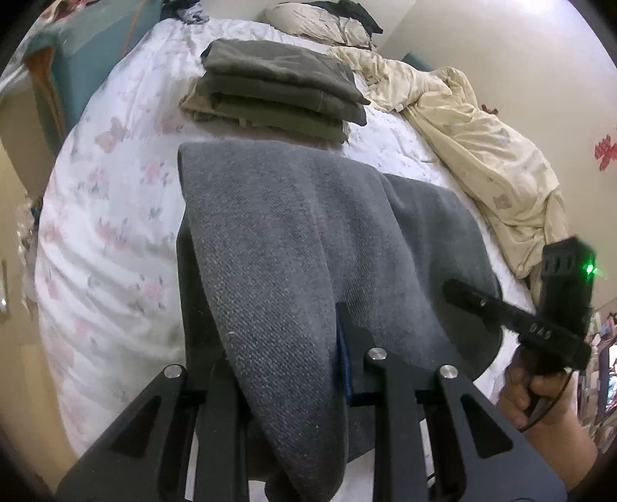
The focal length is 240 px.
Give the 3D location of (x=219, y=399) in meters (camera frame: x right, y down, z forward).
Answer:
(-0.026, 0.043, 0.055)

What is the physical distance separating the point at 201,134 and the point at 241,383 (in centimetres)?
37.1

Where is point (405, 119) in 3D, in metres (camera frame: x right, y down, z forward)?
(0.348, -0.473, 0.717)

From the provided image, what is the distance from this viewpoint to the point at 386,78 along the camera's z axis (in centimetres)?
71.1

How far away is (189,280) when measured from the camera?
121mm

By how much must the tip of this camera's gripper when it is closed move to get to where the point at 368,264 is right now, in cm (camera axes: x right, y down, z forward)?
(3.6, -2.6, 0.8)

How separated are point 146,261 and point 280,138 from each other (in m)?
0.302

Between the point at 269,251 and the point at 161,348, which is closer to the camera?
the point at 269,251

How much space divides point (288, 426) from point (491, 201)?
2.627 feet

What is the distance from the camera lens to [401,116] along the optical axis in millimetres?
717

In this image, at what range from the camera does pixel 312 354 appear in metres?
0.076

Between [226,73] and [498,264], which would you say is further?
[498,264]

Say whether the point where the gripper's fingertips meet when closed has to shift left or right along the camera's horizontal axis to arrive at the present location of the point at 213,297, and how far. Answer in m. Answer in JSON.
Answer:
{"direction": "left", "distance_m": 0.032}

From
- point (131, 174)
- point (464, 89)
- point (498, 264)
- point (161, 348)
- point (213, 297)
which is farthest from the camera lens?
point (464, 89)

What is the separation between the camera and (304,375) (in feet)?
0.235

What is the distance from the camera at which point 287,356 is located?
0.072 metres

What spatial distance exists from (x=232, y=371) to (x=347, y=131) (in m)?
0.500

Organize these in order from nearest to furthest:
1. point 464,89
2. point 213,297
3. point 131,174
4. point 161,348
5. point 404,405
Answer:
point 404,405
point 213,297
point 161,348
point 131,174
point 464,89

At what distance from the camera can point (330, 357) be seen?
81 millimetres

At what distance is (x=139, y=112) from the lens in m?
0.271

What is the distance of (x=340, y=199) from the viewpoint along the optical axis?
0.144 metres

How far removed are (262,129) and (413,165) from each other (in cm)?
39.6

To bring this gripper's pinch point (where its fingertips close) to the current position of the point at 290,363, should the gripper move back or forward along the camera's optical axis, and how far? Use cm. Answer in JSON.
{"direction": "back", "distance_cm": 5.9}

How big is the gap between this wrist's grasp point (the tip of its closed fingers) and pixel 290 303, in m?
0.051

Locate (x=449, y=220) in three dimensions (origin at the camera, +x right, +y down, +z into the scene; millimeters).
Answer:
(136, -28, 201)

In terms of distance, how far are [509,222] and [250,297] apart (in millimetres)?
817

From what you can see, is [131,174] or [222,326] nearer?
[222,326]
